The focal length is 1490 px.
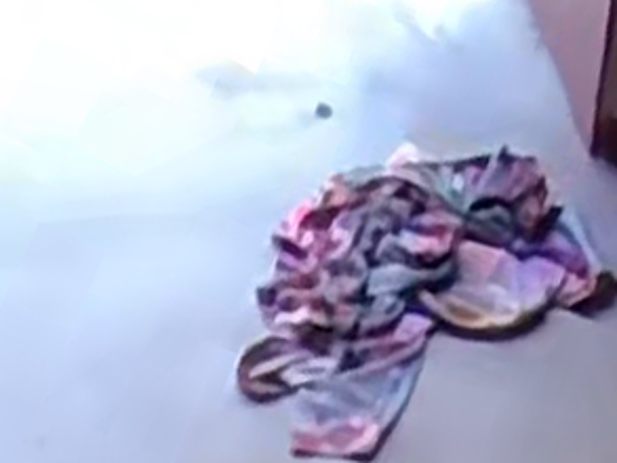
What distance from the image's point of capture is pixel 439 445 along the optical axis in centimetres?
136.8

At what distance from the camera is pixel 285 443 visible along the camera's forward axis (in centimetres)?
135.0

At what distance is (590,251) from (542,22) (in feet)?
2.079

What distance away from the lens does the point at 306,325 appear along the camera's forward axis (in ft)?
4.740

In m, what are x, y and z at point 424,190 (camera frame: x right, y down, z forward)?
(0.123, -0.043, 1.572)

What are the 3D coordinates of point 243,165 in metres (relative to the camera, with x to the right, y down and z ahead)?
(-0.086, -0.088, 2.009)

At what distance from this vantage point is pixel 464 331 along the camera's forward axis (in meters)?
1.502

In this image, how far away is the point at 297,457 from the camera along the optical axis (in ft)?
4.384

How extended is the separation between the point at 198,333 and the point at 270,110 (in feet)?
1.668

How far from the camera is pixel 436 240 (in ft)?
5.108

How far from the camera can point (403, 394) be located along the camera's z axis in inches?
55.43

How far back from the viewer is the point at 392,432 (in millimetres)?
1366

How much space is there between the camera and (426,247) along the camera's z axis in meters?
1.544

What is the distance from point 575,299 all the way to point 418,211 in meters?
0.189

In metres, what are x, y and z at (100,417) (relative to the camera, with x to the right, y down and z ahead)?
(-0.185, 0.166, 1.334)
